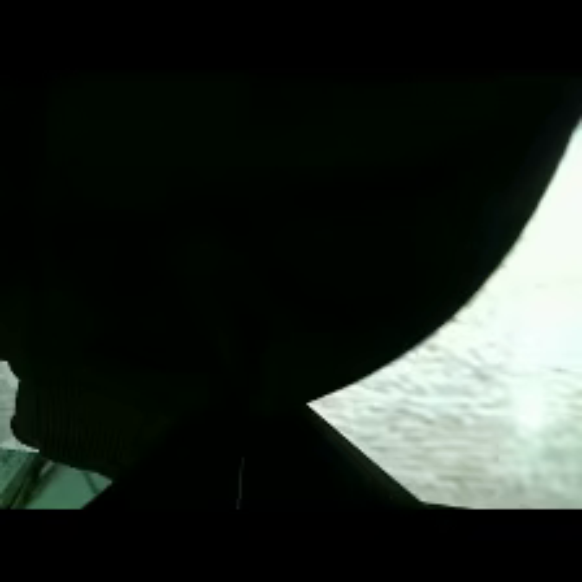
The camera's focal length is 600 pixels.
the spot at x=409, y=437 camera distance (meters)	0.161
the spot at x=391, y=448 depth estimate (meters)	0.165
measured depth of the spot at x=533, y=471 (meters)	0.148
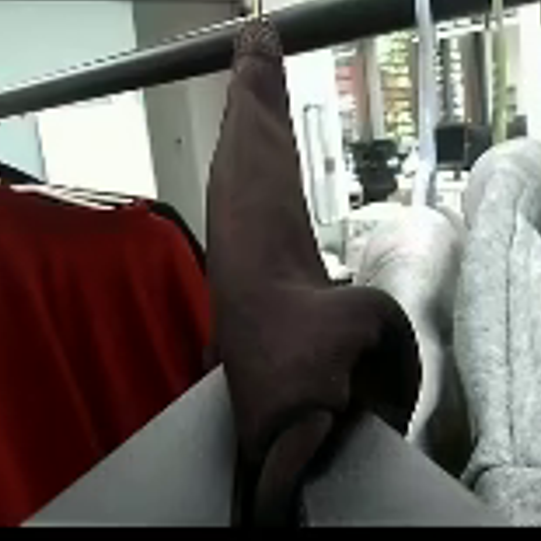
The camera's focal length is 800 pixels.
the spot at x=43, y=375 camera distance (meters)	0.907
the spot at x=106, y=204 depth estimate (meters)	1.015
measured depth of the spot at x=102, y=340 (meters)	0.968
